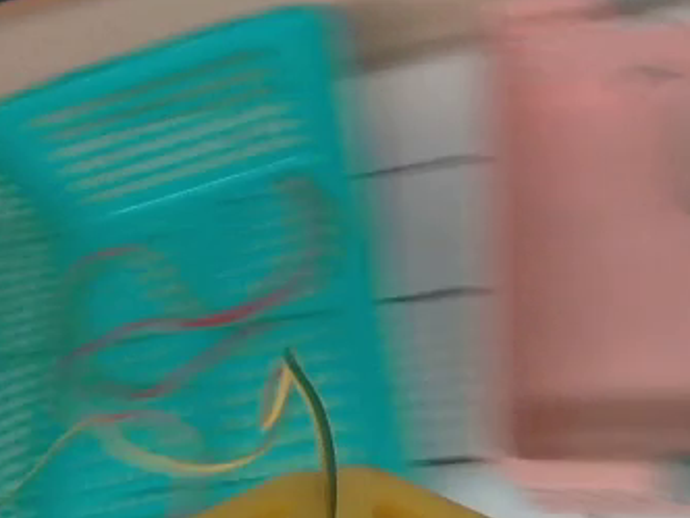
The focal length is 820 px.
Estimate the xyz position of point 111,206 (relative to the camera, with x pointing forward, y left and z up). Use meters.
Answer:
(0.583, 0.168, 0.037)

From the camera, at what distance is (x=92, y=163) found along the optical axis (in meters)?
0.56

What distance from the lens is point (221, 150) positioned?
0.56m

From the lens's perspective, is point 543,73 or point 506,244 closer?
point 506,244

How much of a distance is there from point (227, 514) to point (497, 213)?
34.0 centimetres

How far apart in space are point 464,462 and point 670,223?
176 mm

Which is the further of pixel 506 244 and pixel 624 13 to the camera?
pixel 624 13

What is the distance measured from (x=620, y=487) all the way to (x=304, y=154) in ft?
1.04

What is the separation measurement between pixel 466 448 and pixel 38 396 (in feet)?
0.85

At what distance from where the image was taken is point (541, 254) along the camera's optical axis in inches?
18.50

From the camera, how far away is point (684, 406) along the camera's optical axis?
0.40 m

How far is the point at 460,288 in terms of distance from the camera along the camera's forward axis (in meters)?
0.48

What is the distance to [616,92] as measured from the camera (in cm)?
51.9

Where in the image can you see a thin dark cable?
(319, 425)

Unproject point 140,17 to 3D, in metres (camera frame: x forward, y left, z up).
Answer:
(0.603, 0.154, 0.182)

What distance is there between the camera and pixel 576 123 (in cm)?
51.5

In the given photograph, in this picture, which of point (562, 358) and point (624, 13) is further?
point (624, 13)

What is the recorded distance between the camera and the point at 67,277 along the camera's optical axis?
55.4cm
